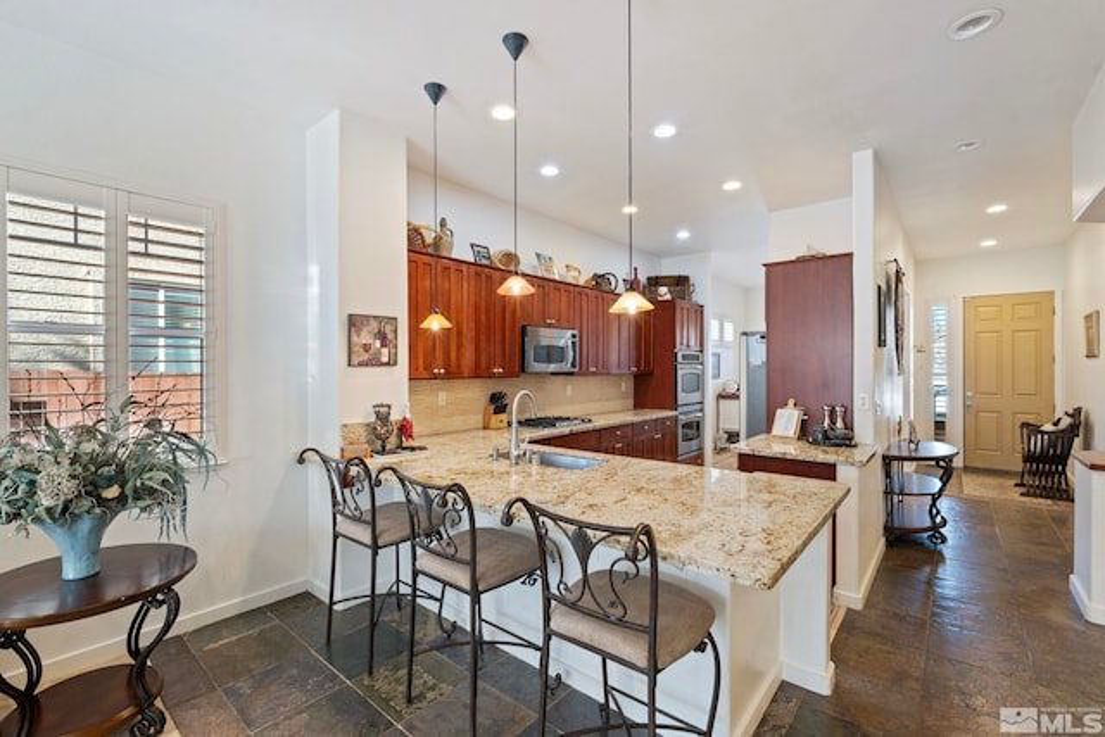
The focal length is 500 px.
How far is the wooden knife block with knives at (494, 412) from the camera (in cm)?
460.2
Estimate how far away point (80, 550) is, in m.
1.866
